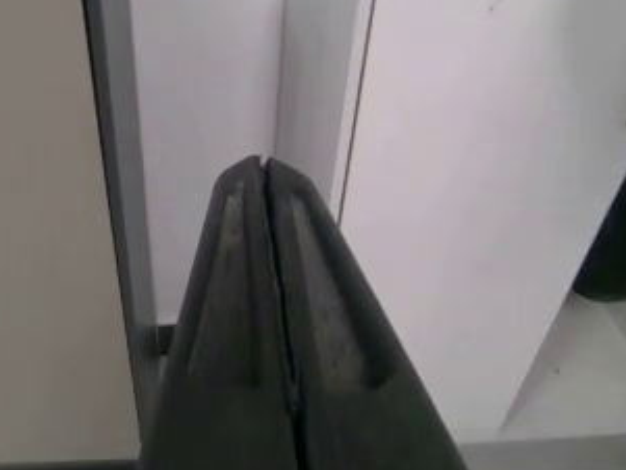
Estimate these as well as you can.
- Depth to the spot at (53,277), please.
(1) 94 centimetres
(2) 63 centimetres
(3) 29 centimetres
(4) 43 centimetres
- (2) 63 centimetres
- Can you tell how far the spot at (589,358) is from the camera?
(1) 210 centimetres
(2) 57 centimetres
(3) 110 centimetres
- (3) 110 centimetres
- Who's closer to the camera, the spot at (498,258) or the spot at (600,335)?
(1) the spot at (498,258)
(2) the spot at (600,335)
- (1) the spot at (498,258)
